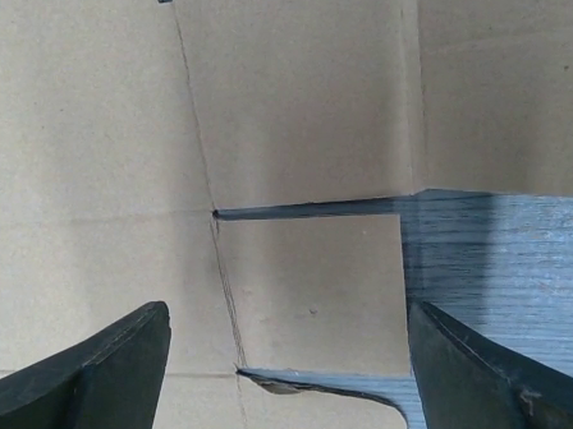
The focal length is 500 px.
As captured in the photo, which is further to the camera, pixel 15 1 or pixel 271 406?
pixel 271 406

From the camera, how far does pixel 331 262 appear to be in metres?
0.154

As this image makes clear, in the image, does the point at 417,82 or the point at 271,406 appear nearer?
the point at 417,82

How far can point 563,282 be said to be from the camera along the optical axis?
0.458 feet

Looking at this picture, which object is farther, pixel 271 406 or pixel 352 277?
pixel 271 406

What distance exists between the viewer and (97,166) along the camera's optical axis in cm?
16.4

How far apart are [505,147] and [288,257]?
70 mm

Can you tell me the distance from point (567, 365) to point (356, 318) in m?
0.065

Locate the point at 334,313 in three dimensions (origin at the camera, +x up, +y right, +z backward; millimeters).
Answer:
(-32, 15, -160)

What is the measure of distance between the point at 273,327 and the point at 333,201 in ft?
0.161

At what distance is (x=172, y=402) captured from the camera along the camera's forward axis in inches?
7.38

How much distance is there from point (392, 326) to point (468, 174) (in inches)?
2.07

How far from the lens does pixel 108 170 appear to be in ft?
0.536

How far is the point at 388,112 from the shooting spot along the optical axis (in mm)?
137

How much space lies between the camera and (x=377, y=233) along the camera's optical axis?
0.148 metres

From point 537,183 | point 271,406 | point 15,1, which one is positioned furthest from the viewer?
point 271,406

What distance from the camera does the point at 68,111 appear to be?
160 mm

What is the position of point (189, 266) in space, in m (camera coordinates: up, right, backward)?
(-0.017, -0.032, -0.167)

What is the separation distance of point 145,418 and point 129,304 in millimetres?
61

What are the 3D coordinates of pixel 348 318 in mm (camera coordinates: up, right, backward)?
(-33, 20, -159)

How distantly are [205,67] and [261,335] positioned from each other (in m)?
0.087

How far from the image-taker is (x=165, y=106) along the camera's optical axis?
0.152 m

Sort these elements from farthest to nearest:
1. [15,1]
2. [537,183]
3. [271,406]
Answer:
[271,406]
[15,1]
[537,183]
